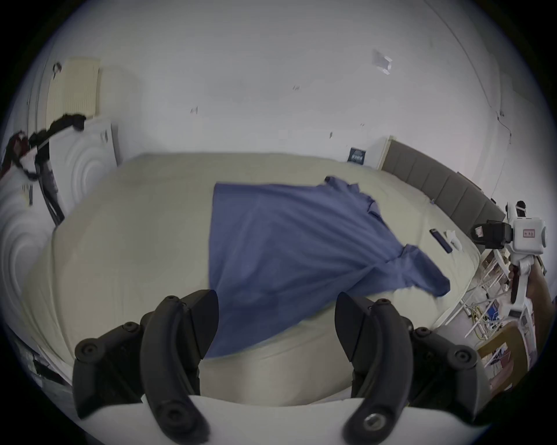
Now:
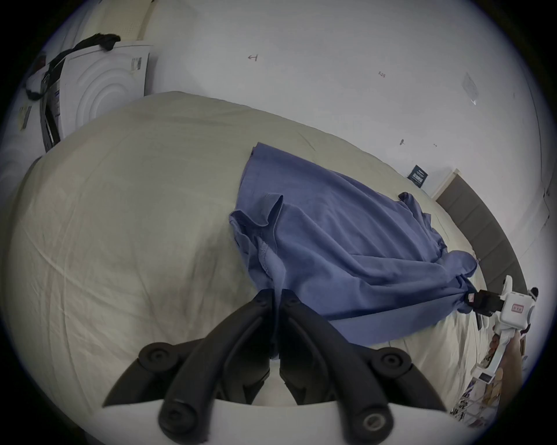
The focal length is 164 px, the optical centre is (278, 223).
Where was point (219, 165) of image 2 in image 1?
[200, 201]
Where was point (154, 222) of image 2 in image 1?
[180, 233]
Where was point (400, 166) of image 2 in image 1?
[338, 154]
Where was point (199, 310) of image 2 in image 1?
[209, 256]
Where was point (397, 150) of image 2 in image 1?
[329, 142]
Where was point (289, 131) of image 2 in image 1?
[235, 164]
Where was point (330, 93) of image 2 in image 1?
[260, 120]
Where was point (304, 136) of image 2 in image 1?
[247, 164]
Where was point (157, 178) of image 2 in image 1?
[171, 216]
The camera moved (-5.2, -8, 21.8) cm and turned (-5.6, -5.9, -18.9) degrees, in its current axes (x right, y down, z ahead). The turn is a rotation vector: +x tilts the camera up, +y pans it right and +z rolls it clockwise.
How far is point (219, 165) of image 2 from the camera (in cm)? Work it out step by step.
Same point in image 1: (200, 201)
Lens distortion: too large to triangulate
Depth: about 24.6 cm
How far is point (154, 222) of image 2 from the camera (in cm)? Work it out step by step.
Same point in image 1: (180, 233)
Lens distortion: too large to triangulate
Depth: about 14.8 cm
